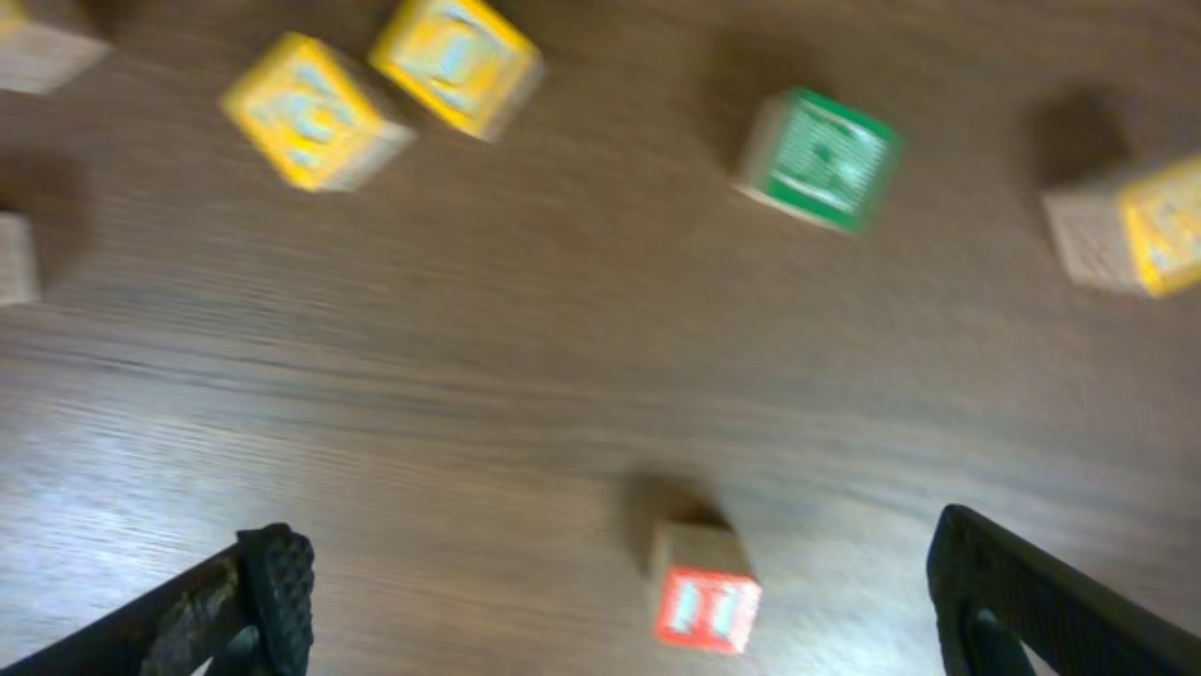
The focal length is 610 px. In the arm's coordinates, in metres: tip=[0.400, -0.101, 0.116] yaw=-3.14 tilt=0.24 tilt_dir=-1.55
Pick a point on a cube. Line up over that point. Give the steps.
Cube: at (819, 158)
Going straight down, the gripper lands at: (599, 359)
Gap right in the picture ~ 0.062 m
Gap up in the picture ~ 0.068 m
Picture right, in the arm's axes = (cos(yaw), sin(yaw)) = (cos(-3.14), sin(-3.14)) = (-1.000, -0.002)
Picture up, in the arm's axes = (-sin(yaw), cos(yaw)) = (0.002, -1.000)
Move = gap right * picture right + gap up * picture up = 0.062 * (-1.000, -0.002) + 0.068 * (0.002, -1.000) = (-0.062, -0.068) m
New position = tip + move = (0.400, -0.101) + (-0.062, -0.068) = (0.338, -0.169) m
Length of the move = sqrt((-0.062)**2 + (-0.068)**2) = 0.092 m
Lined up before moving (within 0.02 m)? 0.092 >= 0.02, so no
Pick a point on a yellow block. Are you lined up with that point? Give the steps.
Yellow block: at (1160, 199)
Going straight down, the gripper lands at: (599, 359)
Gap right in the picture ~ 0.162 m
Gap up in the picture ~ 0.058 m
Picture right, in the arm's axes = (cos(yaw), sin(yaw)) = (cos(-3.14), sin(-3.14)) = (-1.000, -0.002)
Picture up, in the arm's axes = (-sin(yaw), cos(yaw)) = (0.002, -1.000)
Move = gap right * picture right + gap up * picture up = 0.162 * (-1.000, -0.002) + 0.058 * (0.002, -1.000) = (-0.162, -0.058) m
New position = tip + move = (0.400, -0.101) + (-0.162, -0.058) = (0.238, -0.159) m
Length of the move = sqrt((-0.162)**2 + (-0.058)**2) = 0.172 m
Lined up (within 0.02 m)? 0.172 >= 0.02, so no
